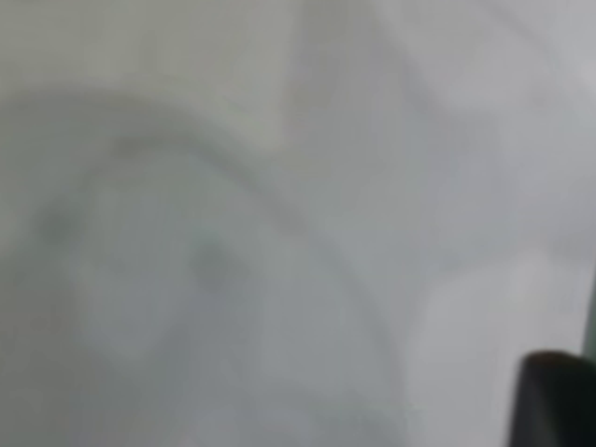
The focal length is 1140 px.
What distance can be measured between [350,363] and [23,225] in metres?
0.127

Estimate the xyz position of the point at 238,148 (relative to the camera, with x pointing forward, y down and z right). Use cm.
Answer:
(35.6, -2.3, -1.9)

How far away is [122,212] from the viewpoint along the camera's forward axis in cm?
31.2

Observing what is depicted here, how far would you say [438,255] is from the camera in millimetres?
422

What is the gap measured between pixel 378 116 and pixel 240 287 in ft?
0.356

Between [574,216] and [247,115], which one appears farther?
[574,216]

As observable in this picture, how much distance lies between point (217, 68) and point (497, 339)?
0.156 m

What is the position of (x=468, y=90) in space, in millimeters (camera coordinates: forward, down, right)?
(471, -54, 69)

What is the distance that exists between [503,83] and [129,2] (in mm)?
209

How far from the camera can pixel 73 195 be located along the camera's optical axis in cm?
30.0

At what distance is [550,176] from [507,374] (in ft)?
0.348

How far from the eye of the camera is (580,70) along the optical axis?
552 millimetres

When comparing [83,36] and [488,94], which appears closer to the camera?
[83,36]

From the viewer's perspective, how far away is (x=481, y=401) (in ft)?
1.370

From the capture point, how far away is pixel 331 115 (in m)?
0.397

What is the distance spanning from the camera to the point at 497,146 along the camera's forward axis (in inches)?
18.76

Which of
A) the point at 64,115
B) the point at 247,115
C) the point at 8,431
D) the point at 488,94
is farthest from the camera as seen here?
the point at 488,94

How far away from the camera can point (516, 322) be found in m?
0.449

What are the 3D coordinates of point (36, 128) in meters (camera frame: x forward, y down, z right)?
(0.297, -0.025, -0.069)

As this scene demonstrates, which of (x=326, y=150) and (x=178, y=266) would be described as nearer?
(x=178, y=266)

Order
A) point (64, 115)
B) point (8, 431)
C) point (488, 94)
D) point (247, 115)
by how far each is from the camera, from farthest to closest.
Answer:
point (488, 94)
point (247, 115)
point (64, 115)
point (8, 431)

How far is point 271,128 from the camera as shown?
1.216ft

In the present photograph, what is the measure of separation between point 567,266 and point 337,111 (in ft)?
0.473
